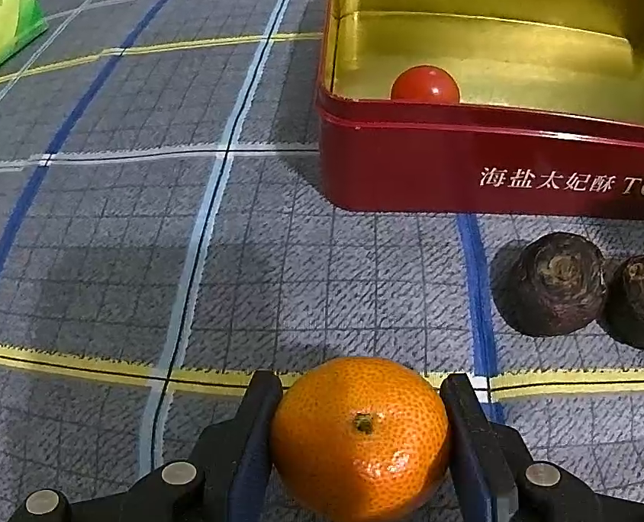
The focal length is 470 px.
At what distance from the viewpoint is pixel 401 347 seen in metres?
0.148

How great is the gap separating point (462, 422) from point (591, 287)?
0.072 m

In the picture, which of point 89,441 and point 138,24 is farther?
point 138,24

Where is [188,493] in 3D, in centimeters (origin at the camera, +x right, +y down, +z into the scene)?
(-2.4, 4.0, 7.2)

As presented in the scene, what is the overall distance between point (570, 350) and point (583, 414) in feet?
0.076

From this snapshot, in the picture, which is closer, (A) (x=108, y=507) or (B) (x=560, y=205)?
(A) (x=108, y=507)

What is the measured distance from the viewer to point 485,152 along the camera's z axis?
0.497 ft

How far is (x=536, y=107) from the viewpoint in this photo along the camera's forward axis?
216mm

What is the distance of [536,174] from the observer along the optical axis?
0.157 m

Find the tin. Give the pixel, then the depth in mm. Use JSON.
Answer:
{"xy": [554, 127], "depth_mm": 139}

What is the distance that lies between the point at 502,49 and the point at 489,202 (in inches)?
5.46

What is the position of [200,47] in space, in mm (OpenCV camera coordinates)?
(-80, -136, 271)

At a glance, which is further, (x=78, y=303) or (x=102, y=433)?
(x=78, y=303)

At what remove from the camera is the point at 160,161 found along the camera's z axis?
208mm

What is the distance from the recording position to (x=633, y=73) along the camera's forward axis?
23.7 cm

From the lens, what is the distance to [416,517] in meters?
0.117

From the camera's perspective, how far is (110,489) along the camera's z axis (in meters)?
0.126

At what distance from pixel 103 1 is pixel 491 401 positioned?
441 millimetres
